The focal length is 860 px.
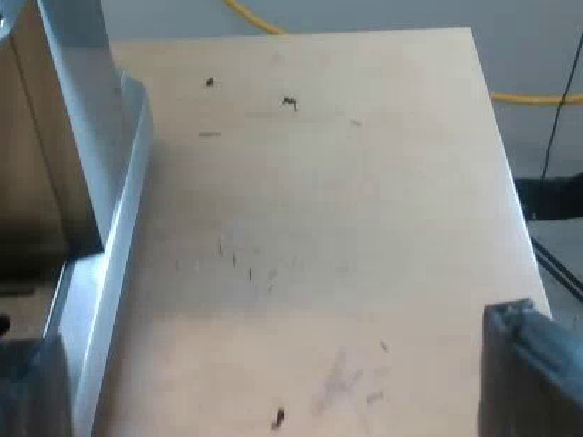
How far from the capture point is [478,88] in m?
0.705

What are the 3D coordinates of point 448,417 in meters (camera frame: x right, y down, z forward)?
(0.085, 0.108, 0.482)

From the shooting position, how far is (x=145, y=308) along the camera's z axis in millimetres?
545

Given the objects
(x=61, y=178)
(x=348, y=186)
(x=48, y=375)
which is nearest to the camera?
(x=48, y=375)

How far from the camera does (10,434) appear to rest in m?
0.095

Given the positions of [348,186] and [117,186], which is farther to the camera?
[348,186]

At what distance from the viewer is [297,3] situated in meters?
1.415

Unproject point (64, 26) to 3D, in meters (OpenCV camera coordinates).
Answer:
(-0.117, -0.099, 0.441)

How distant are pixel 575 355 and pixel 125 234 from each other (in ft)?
1.514

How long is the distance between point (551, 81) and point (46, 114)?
4.009 ft

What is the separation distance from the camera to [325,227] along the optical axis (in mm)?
594

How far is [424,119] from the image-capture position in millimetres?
678

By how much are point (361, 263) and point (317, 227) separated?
4.4cm

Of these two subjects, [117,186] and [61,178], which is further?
[117,186]

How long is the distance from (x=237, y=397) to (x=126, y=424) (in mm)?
63

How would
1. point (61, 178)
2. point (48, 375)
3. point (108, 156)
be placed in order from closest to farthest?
point (48, 375), point (61, 178), point (108, 156)

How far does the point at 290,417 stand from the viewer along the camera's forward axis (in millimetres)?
485

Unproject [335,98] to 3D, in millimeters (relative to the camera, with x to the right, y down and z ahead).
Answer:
(36, -98, 702)

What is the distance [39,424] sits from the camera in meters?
0.105

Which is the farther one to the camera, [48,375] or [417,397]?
[417,397]

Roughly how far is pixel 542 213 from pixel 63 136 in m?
1.389

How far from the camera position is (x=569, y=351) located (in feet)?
0.332

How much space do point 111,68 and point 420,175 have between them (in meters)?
0.234
